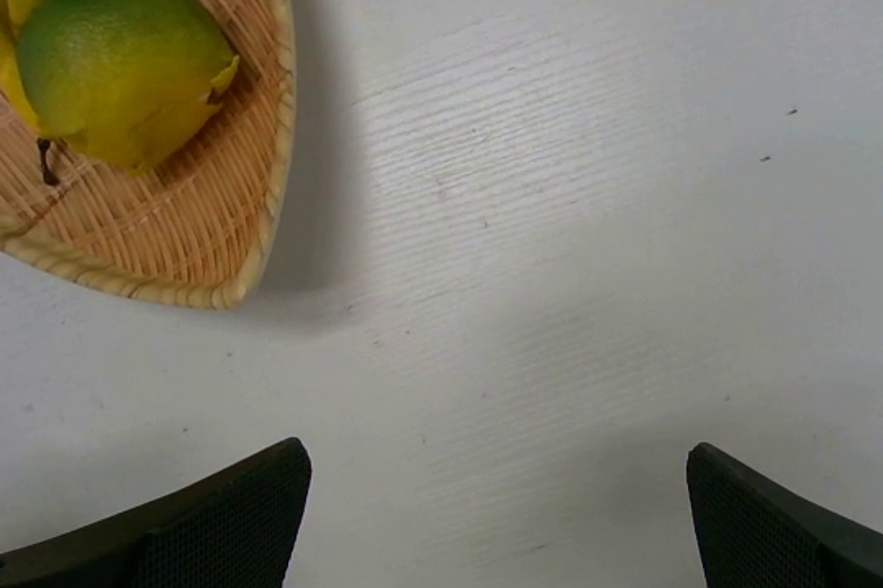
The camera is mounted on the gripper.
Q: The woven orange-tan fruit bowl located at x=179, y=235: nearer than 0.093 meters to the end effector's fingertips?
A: No.
